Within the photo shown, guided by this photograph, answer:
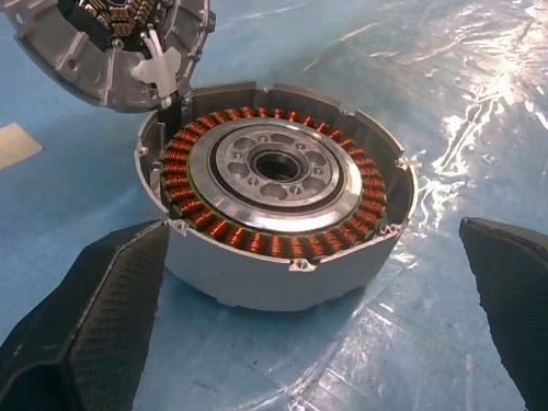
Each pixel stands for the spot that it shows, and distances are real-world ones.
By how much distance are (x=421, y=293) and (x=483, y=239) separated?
0.226ft

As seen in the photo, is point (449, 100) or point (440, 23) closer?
point (449, 100)

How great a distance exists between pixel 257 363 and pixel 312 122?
9.2 centimetres

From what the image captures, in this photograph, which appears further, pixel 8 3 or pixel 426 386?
pixel 426 386

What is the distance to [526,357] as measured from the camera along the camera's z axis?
0.077 meters

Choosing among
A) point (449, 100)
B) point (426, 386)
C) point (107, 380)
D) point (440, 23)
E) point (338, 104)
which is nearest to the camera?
point (107, 380)

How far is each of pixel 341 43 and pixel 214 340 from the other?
0.796 ft

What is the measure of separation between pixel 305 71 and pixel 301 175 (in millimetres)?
139

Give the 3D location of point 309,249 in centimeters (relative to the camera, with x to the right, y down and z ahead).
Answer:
(1.0, 1.3, 12.5)

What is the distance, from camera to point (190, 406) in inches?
4.53

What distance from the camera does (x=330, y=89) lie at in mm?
254

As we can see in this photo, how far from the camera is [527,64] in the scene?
329 mm

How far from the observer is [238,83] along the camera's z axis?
0.557 ft

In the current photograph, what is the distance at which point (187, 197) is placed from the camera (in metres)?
0.133

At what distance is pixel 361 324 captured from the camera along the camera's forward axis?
14.2 cm

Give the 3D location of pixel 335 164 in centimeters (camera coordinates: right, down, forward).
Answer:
(2.2, -1.4, 15.1)

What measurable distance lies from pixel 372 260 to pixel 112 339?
0.266 feet

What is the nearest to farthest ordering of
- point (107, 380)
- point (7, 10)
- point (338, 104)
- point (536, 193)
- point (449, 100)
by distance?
point (107, 380)
point (7, 10)
point (338, 104)
point (536, 193)
point (449, 100)

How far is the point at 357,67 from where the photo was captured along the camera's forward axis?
0.281 metres

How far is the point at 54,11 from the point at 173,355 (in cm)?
10.2

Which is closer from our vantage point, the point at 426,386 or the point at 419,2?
the point at 426,386

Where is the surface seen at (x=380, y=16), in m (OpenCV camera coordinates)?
(0.089, -0.157, 0.353)

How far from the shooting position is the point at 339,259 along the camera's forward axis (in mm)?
117
